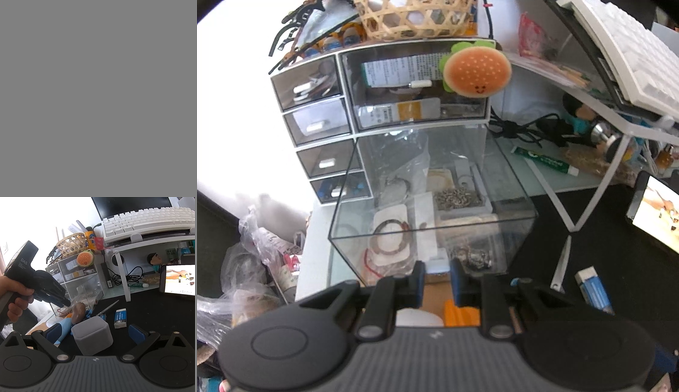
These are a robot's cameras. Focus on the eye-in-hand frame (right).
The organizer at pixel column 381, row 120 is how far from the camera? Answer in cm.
22.4
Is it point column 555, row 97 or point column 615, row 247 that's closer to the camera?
point column 615, row 247
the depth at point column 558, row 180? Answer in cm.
29.7
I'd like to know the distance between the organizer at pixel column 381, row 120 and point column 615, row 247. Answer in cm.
32.2
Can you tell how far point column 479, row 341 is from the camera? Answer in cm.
5.3
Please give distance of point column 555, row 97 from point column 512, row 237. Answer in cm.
37.6
